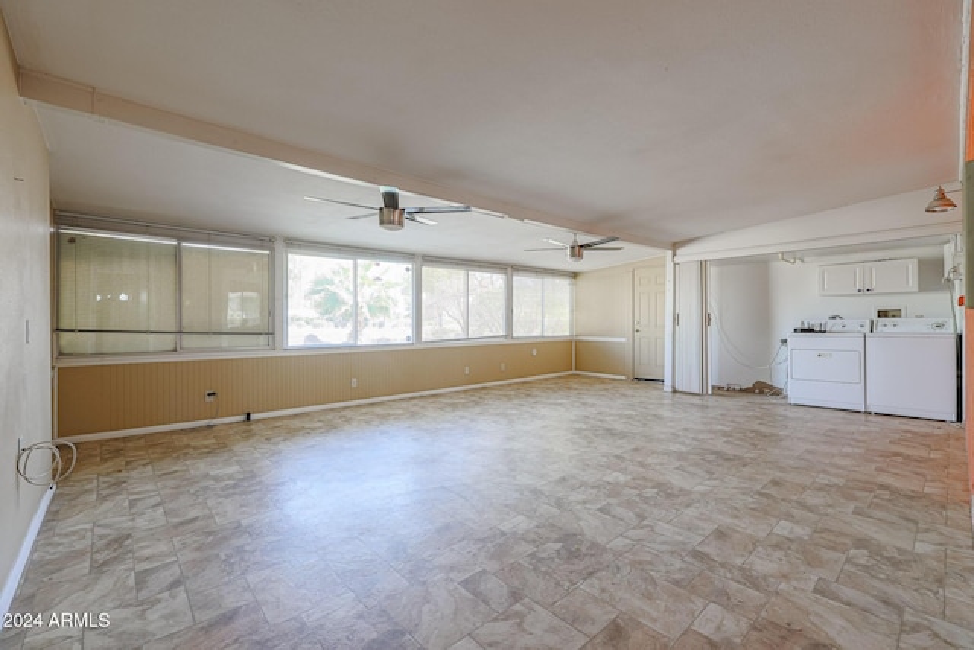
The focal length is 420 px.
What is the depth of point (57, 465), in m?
2.56
